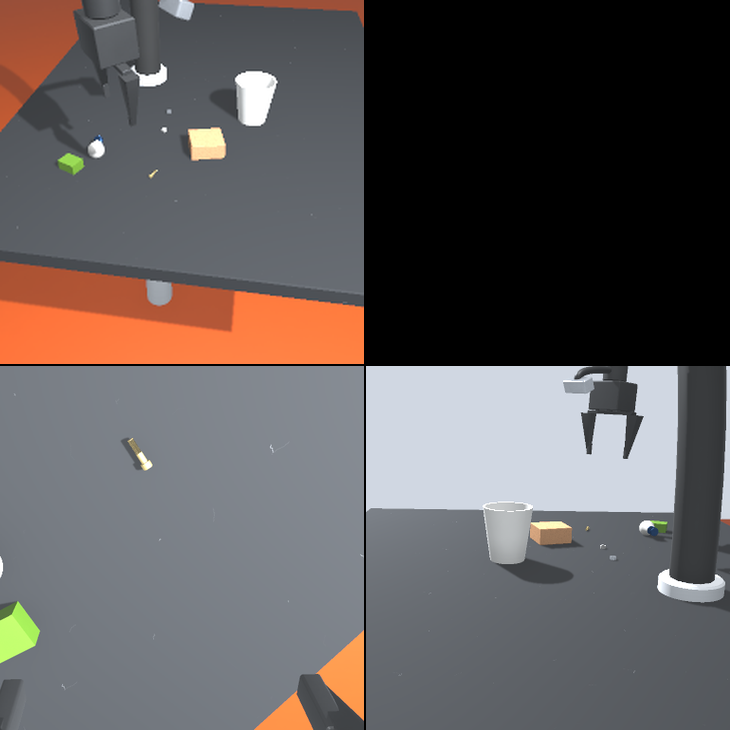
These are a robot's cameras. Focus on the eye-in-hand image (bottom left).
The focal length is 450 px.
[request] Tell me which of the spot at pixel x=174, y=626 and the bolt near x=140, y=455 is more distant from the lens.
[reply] the spot at pixel x=174, y=626
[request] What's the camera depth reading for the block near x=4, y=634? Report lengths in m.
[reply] 0.281 m
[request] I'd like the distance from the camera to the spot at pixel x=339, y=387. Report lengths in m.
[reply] 0.267 m
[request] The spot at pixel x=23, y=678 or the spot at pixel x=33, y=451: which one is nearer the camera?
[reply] the spot at pixel x=33, y=451
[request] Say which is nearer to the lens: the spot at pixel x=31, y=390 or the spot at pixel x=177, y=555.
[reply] the spot at pixel x=31, y=390
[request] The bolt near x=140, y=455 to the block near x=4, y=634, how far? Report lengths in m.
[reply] 0.145 m
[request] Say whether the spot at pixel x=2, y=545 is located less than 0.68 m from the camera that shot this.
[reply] yes
